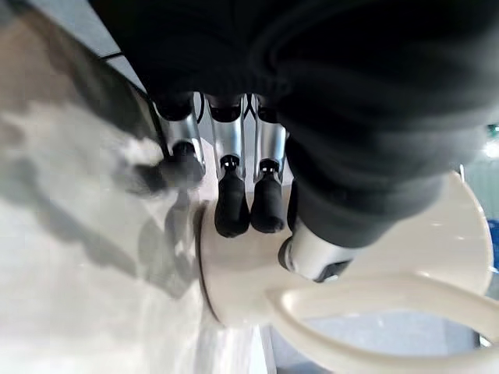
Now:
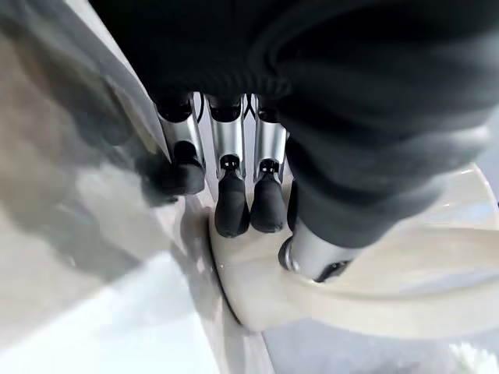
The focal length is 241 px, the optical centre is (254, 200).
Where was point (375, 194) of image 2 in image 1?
on the gripper
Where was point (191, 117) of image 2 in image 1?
on the gripper
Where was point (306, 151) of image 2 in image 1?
on the gripper
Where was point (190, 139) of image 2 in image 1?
on the gripper
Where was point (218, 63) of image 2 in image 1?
on the gripper
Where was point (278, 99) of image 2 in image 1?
on the gripper
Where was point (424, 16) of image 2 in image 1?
on the gripper
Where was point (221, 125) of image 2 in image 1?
on the gripper
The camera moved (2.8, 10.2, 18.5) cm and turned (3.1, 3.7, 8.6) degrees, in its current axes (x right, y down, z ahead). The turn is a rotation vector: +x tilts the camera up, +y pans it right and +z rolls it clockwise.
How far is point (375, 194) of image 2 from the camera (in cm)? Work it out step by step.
Same point in image 1: it moves with the camera, so can't triangulate
Depth by eye: about 6.3 cm
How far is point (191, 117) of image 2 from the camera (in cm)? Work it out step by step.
Same point in image 1: it moves with the camera, so can't triangulate
Depth by eye: about 10.7 cm
